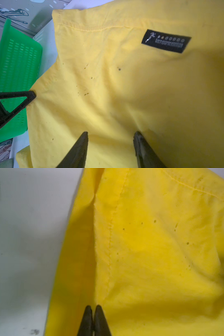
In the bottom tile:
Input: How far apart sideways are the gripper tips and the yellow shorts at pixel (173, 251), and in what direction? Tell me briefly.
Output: 0.090 m to the right, approximately.
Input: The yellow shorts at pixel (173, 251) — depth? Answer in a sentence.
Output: It's 0.150 m away.
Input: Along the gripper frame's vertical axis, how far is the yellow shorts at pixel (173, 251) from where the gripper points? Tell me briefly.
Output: Around 0.003 m up, I think.
